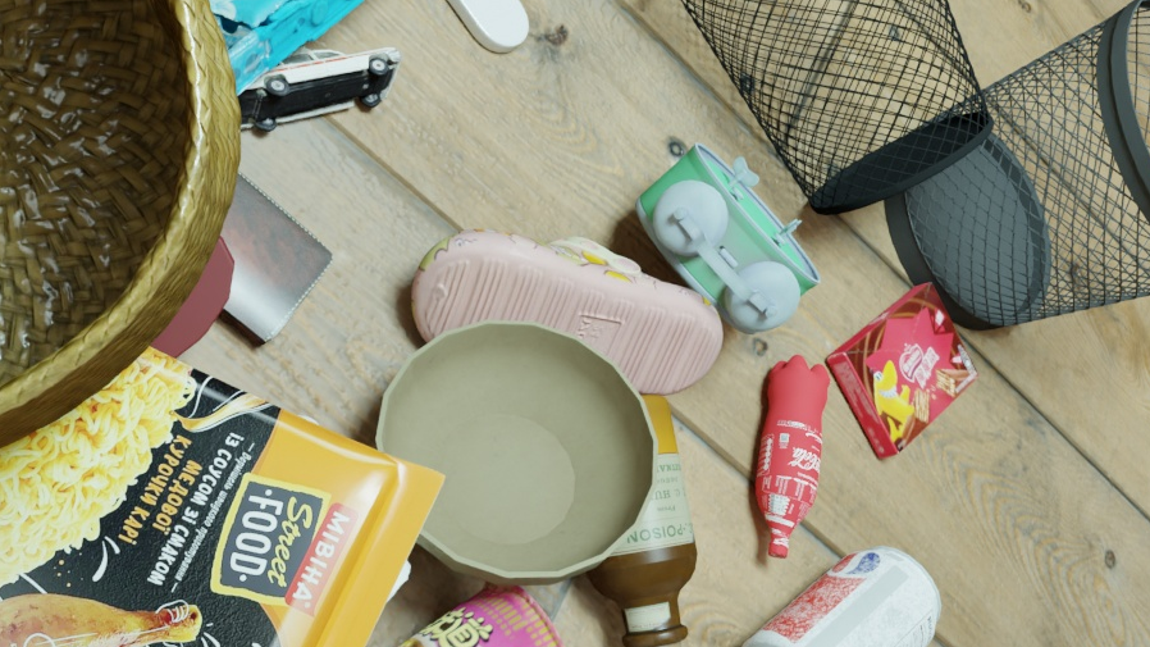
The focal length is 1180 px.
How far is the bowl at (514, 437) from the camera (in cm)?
64.1
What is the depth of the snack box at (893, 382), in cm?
91.6
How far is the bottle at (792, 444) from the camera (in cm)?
80.9
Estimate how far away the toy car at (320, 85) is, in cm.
67.9
